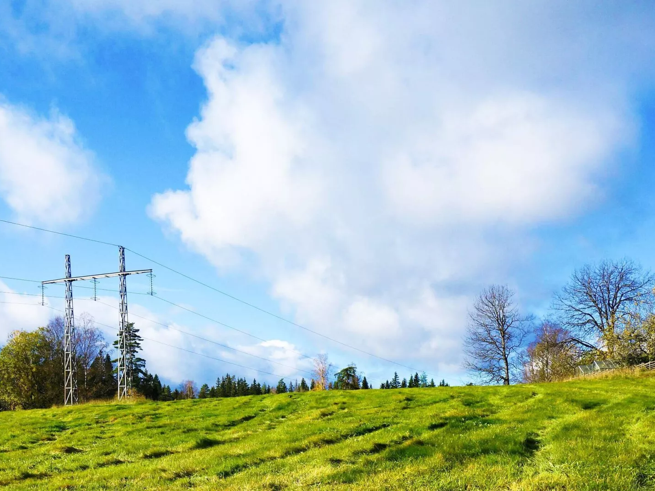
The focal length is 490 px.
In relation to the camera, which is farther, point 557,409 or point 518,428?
point 557,409

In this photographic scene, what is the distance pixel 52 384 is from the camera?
6210 centimetres

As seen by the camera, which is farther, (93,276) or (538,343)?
(538,343)

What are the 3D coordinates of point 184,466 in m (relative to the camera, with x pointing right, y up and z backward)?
(-3.82, -5.90, -12.98)

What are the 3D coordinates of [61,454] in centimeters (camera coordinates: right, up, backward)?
(-917, -723, -1671)

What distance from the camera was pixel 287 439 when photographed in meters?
16.2

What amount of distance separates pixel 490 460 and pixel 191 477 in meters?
7.27

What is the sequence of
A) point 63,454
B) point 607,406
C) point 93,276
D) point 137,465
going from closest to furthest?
1. point 137,465
2. point 63,454
3. point 607,406
4. point 93,276

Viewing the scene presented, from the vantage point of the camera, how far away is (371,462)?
12.0 m

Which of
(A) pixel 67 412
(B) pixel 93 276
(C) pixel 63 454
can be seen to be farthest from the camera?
(B) pixel 93 276

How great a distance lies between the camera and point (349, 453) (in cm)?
1311

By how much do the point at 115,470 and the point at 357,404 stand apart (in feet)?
49.9

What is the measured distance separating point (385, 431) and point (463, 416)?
14.2ft

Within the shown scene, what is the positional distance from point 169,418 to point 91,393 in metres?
49.5

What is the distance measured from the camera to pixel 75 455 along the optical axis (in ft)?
53.9

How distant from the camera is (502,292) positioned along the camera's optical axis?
58.1 meters

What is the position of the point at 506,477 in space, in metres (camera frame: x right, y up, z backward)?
(3.75, -4.87, -10.38)

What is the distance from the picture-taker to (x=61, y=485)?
11890 mm

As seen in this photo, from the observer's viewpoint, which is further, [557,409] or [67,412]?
[67,412]

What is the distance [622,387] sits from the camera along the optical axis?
2751 cm

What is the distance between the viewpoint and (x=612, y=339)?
50344 mm

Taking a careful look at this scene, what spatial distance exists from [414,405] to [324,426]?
25.6 feet

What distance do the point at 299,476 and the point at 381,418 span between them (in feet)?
30.6
